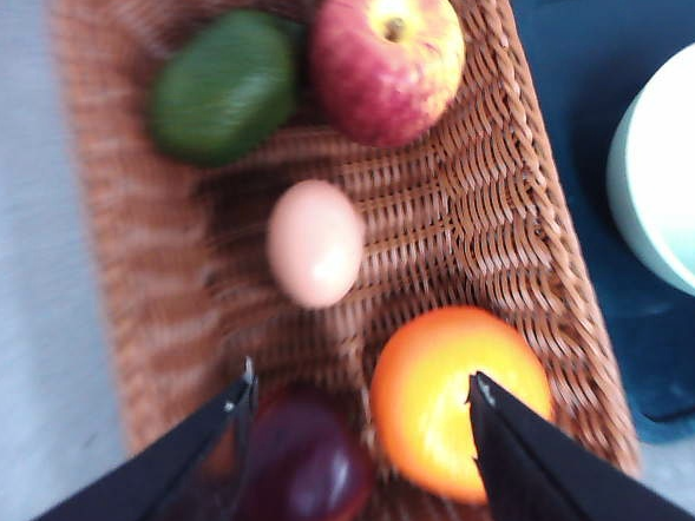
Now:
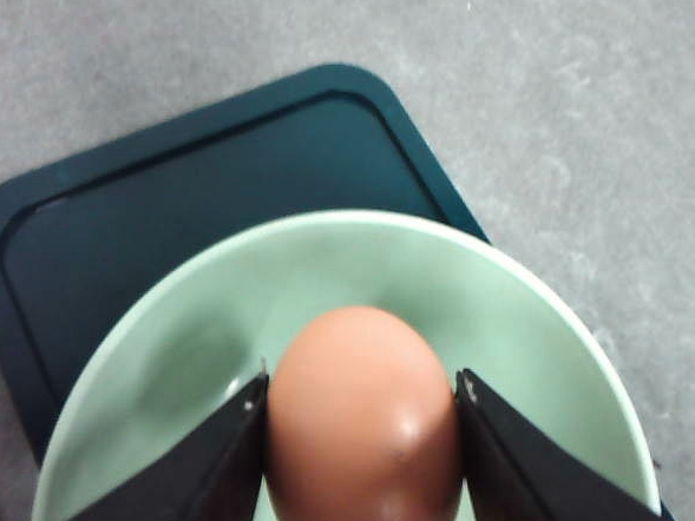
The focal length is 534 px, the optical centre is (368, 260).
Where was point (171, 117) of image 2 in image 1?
out of view
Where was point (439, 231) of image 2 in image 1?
out of view
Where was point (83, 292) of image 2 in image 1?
[566, 59]
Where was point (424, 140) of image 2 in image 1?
out of view
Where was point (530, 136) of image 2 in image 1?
out of view
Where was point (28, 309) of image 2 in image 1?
[538, 60]
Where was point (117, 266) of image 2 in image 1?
[584, 49]
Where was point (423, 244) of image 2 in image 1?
out of view
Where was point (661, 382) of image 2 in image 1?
out of view
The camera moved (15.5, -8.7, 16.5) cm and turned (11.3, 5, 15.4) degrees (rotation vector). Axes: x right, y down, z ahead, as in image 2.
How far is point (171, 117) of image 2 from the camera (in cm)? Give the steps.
Match in image 1: out of view, so can't triangulate
Estimated depth ~ 20.8 cm
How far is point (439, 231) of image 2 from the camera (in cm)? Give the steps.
Match in image 1: out of view, so can't triangulate
Estimated depth ~ 14.1 cm
